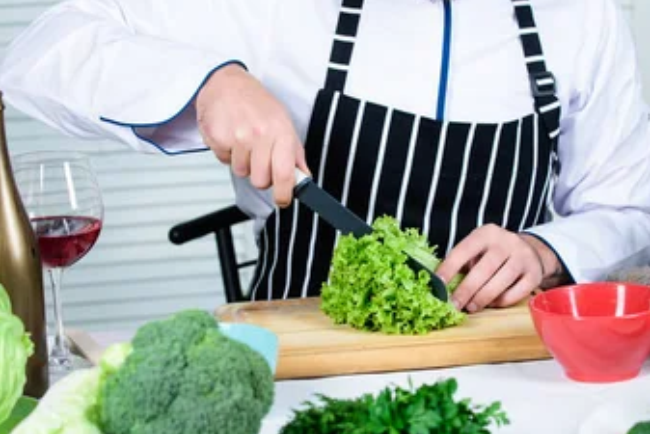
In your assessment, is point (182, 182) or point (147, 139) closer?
point (147, 139)

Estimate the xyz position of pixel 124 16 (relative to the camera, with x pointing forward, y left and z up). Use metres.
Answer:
(2.68, 0.34, 0.34)

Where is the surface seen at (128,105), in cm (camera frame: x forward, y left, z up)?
(231, 29, 16)

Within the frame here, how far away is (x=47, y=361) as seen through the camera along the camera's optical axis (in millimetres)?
1888

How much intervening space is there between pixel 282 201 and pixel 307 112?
71 centimetres

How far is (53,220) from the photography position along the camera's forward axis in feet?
6.39

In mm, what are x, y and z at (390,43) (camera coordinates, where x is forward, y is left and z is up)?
(2699, -113, 298)

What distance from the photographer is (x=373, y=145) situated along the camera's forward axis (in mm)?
2625

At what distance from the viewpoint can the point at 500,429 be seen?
5.74ft

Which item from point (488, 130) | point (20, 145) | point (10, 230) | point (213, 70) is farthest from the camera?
point (20, 145)

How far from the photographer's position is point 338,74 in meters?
2.67

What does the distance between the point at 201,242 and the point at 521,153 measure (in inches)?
62.9

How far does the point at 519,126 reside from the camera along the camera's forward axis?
267 centimetres

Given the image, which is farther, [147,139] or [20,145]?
[20,145]

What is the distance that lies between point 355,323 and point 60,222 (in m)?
0.41

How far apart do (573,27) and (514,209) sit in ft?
1.16

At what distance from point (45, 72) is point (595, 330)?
1.03 m

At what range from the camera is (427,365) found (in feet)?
6.60

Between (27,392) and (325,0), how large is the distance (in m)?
1.13

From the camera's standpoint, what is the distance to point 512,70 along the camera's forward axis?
2.72 meters

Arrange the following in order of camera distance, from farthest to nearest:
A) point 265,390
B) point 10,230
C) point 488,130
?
point 488,130, point 10,230, point 265,390

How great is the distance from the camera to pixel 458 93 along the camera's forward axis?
2.70 metres

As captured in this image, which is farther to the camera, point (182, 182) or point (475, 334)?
point (182, 182)
